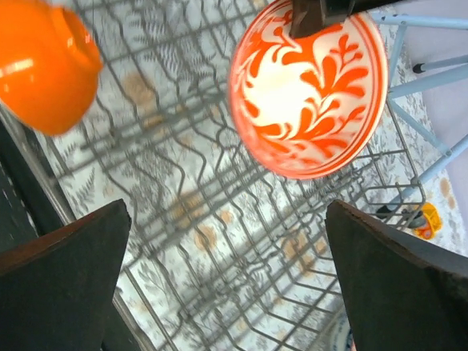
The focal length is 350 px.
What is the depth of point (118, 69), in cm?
37.4
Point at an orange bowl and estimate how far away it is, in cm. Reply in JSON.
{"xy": [26, 39], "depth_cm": 23.0}
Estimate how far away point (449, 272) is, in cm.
7.1
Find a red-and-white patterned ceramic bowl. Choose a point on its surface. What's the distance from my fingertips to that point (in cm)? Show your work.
Where the fingertips would meet: at (226, 208), depth ≈ 14.9 cm
Red-and-white patterned ceramic bowl: at (308, 81), depth ≈ 25.9 cm
Ahead = object depth - fingertip depth = 25.9 - 14.9 = 11.0 cm
Right of the fingertips ≈ 6.1 cm
Down from the fingertips ≈ -8.1 cm
Distance = √(ahead² + right² + down²) = √(11.0² + 6.1² + (-8.1)²) = 15.0 cm
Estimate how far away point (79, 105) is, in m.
0.276
